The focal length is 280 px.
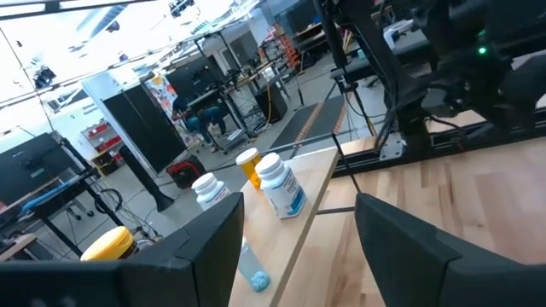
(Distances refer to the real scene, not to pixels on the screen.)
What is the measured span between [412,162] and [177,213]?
10.700 feet

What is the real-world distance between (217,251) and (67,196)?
3501mm

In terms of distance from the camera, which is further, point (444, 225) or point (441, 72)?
point (444, 225)

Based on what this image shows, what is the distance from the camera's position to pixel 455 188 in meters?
0.484

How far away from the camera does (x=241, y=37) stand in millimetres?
4765

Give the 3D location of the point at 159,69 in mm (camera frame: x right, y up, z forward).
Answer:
(-2025, 1507, 4785)

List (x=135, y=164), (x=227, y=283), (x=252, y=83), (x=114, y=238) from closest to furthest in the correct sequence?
(x=227, y=283) < (x=114, y=238) < (x=135, y=164) < (x=252, y=83)

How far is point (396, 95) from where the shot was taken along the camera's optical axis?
544 millimetres

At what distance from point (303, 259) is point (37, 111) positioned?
5.109 m

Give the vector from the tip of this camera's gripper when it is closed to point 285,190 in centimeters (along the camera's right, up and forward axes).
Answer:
(0.3, -2.7, 26.3)

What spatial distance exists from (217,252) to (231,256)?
0.015 m

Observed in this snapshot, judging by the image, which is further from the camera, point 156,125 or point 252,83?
point 156,125

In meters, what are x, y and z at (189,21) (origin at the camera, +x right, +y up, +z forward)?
(-1.476, 2.316, 4.733)

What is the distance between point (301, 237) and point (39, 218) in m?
3.328

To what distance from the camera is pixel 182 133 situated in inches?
195.42

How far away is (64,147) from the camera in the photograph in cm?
296.5

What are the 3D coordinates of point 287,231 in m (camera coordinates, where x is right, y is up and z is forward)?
(0.016, -0.100, 0.367)

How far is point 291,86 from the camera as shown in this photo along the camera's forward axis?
4957 millimetres

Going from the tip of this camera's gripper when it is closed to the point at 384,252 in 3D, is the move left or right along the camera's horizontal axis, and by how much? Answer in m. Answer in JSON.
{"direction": "right", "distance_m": 0.023}

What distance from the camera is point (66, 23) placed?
4.208 m

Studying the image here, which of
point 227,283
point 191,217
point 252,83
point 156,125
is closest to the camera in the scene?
point 227,283

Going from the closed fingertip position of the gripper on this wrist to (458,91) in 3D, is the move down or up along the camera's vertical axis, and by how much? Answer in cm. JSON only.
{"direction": "up", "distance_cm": 10.5}

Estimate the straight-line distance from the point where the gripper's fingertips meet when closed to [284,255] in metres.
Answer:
0.243

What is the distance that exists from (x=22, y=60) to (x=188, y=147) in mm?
2668

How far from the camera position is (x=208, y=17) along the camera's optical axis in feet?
15.684

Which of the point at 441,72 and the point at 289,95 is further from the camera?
the point at 289,95

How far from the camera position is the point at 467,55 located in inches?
14.00
